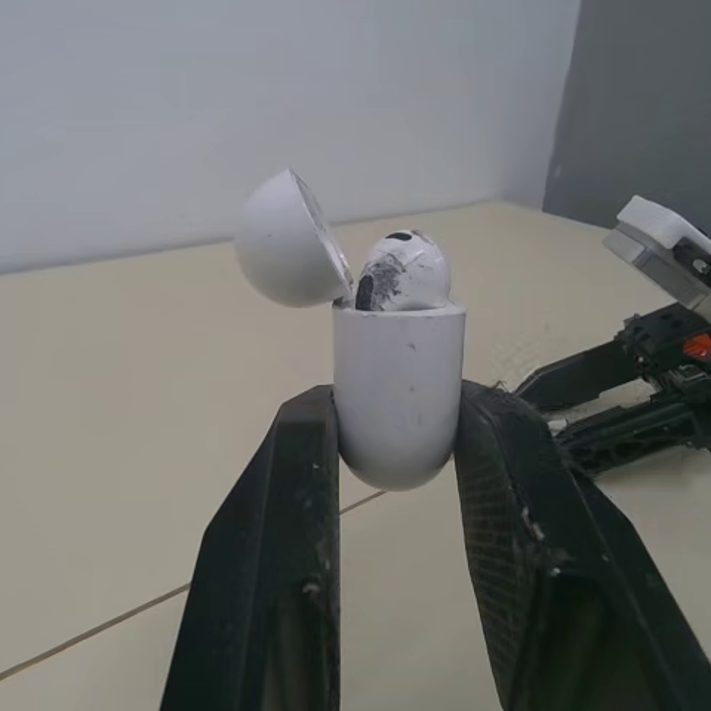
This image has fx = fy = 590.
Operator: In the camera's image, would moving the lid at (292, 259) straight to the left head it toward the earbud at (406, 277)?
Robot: no
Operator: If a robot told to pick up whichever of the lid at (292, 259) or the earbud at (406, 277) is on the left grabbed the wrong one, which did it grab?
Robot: the earbud
